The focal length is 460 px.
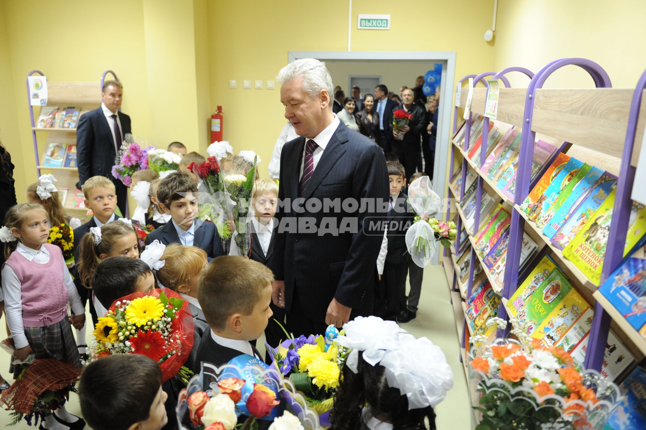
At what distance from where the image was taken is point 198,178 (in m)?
2.83

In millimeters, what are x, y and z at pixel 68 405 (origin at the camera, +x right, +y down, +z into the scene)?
(-1492, 1117, 2670)

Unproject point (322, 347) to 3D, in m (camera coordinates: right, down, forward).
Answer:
(0.00, 0.47, 1.64)

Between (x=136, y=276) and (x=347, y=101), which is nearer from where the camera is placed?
(x=136, y=276)

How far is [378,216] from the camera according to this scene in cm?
201

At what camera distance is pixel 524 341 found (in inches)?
51.6

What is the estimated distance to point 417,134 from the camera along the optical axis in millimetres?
6614

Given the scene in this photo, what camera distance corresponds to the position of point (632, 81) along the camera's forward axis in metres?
2.26

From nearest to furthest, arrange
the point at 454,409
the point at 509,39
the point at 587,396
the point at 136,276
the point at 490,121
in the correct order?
the point at 587,396
the point at 136,276
the point at 454,409
the point at 490,121
the point at 509,39

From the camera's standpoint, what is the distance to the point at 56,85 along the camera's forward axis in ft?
18.7

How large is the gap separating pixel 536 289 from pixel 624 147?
932 millimetres

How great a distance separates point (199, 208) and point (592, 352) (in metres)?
2.20

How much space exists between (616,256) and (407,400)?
646mm

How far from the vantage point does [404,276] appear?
386 centimetres

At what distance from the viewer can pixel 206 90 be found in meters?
5.54

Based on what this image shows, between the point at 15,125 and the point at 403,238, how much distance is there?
17.4ft

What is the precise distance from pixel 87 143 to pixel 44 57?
174 centimetres

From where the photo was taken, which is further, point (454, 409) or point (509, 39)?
point (509, 39)

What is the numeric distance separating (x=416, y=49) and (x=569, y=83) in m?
2.56

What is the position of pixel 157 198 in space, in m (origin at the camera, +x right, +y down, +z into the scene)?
(-1.04, -0.10, 2.87)

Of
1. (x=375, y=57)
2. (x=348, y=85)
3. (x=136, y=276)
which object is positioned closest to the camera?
(x=136, y=276)

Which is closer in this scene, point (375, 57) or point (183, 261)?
point (183, 261)

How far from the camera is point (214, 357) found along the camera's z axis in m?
1.48
